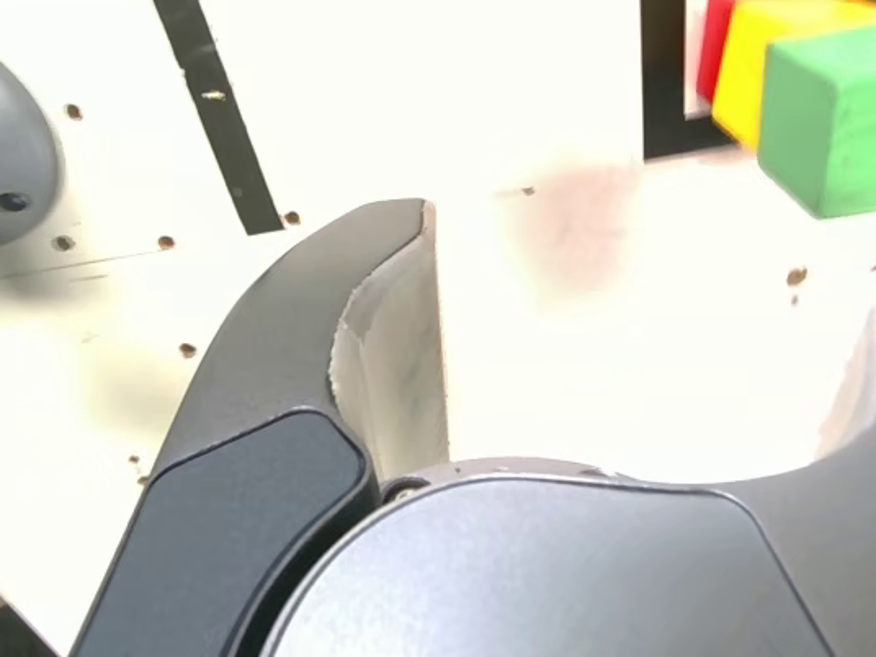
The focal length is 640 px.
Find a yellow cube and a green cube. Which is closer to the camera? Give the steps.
Yellow cube: pixel (764, 20), depth: about 20.2 cm
Green cube: pixel (862, 102), depth: about 15.7 cm
Depths: 15.7 < 20.2
Closer: green cube
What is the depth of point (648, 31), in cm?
25.8
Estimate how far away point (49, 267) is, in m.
0.319
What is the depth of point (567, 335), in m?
0.340
